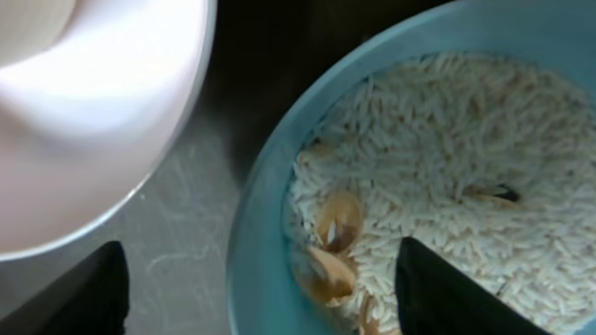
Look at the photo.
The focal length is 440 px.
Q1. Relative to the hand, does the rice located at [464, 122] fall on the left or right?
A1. right

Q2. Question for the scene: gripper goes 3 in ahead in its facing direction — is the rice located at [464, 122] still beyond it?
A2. no

